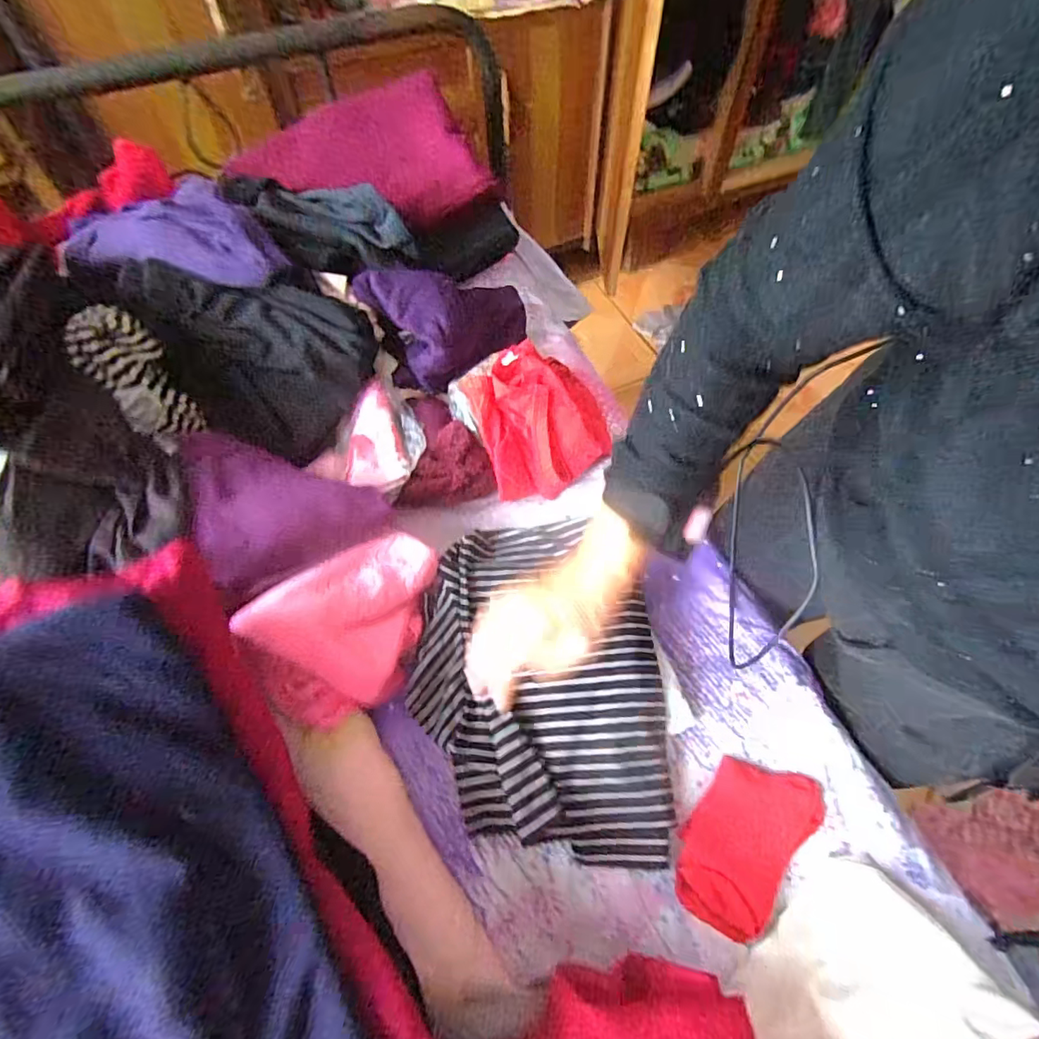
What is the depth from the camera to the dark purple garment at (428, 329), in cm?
71.8
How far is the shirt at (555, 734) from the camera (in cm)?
54.1
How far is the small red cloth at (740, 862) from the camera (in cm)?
48.3
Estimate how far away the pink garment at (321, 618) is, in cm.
52.2
